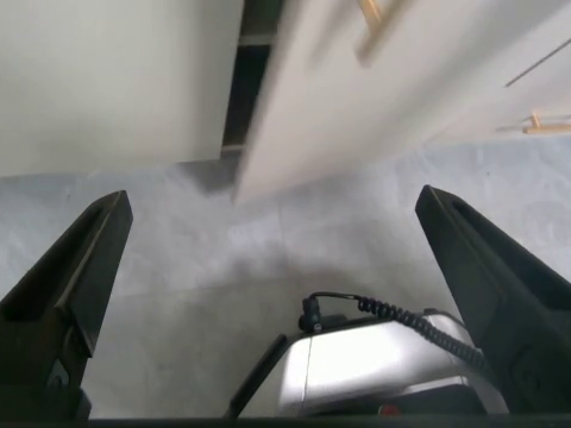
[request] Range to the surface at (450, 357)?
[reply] It's 595mm away.
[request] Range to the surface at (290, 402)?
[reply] It's 518mm away.
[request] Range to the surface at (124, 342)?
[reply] It's 652mm away.
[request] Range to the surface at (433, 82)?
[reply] It's 433mm away.
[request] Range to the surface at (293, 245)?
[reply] It's 734mm away.
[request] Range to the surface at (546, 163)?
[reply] It's 917mm away.
